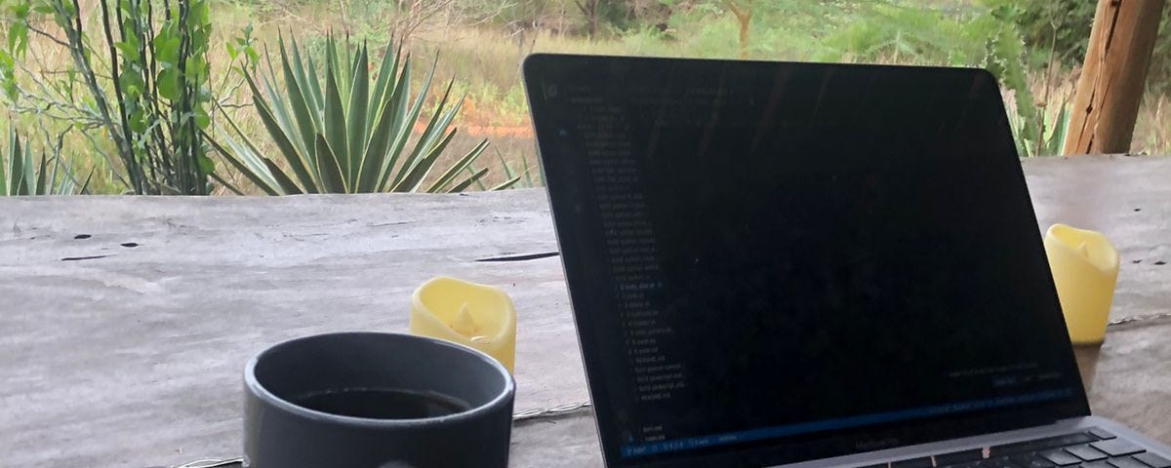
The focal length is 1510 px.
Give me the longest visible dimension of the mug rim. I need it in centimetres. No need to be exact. 8 cm
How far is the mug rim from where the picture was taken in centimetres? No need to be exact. 42 cm
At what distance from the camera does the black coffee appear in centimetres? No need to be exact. 46 cm
